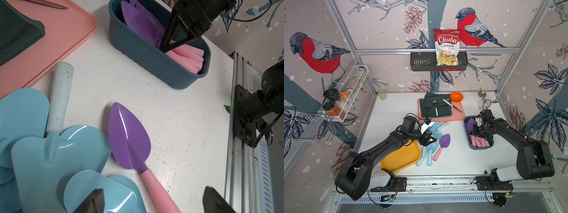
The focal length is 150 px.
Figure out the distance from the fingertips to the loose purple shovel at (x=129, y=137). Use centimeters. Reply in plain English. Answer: Right now, the loose purple shovel at (x=129, y=137) is 13.9 cm from the gripper tips.
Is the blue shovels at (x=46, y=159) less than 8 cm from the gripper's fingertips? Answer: Nope
